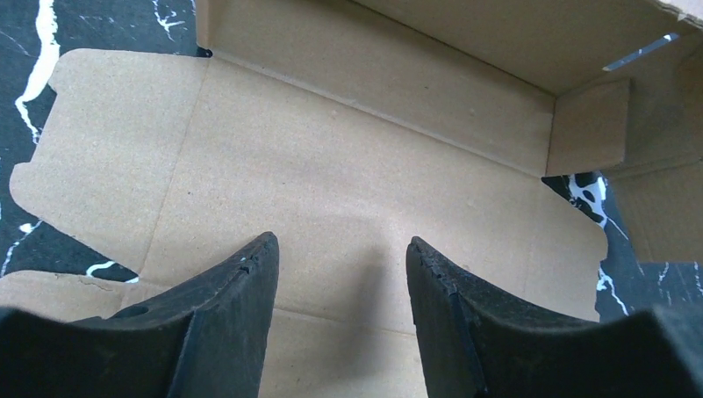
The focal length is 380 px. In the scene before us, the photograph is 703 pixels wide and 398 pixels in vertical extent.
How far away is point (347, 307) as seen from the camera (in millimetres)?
160

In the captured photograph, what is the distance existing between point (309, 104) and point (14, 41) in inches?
4.17

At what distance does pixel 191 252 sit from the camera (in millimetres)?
141

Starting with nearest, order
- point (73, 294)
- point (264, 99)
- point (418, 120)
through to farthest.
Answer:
point (73, 294), point (264, 99), point (418, 120)

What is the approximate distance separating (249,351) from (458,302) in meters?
0.06

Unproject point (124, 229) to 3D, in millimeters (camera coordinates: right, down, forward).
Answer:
(-82, 11, 135)

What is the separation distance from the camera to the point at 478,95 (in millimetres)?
194

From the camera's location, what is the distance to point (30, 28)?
132mm

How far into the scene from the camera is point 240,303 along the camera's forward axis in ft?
0.32

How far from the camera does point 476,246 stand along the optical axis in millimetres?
184

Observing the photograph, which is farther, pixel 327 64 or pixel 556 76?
pixel 556 76

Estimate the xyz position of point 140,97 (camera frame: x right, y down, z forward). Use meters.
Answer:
(-0.079, -0.038, 0.141)

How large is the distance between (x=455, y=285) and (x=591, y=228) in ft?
0.52

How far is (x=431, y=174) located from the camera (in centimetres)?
18.0

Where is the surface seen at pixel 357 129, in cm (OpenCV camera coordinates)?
(0.3, -3.1, 16.9)

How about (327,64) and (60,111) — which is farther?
(327,64)

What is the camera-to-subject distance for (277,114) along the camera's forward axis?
157 mm

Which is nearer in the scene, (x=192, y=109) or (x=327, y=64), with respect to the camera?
(x=192, y=109)

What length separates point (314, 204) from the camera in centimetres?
15.9

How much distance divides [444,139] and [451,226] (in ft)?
0.14

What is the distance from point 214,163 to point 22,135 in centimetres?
6.4

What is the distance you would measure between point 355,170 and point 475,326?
4.09 inches

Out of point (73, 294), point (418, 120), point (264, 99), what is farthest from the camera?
point (418, 120)
